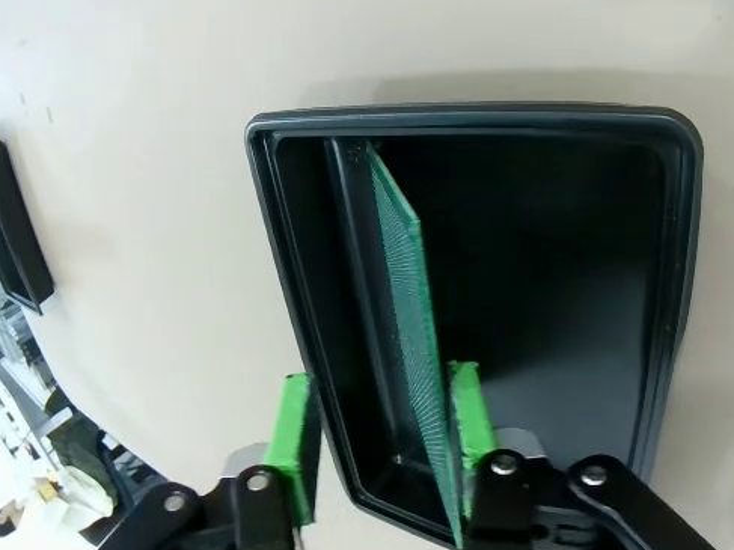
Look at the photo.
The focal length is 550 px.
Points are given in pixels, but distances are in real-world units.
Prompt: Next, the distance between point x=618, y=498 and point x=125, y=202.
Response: 312mm.

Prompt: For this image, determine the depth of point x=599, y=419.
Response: 178mm.

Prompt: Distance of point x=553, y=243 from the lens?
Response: 159mm.

